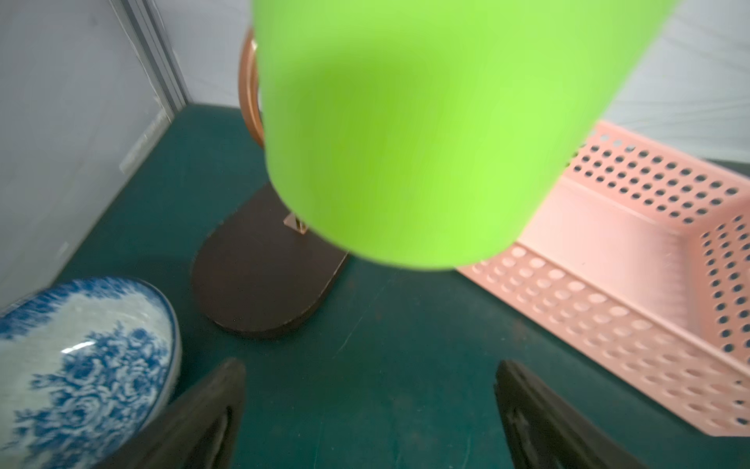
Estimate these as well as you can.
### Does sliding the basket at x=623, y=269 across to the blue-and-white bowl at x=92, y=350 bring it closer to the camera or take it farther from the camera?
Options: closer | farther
closer

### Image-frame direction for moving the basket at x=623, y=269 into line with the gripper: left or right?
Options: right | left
left

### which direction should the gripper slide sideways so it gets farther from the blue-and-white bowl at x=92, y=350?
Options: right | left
right

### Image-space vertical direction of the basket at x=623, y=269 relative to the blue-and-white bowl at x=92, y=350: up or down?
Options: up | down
up

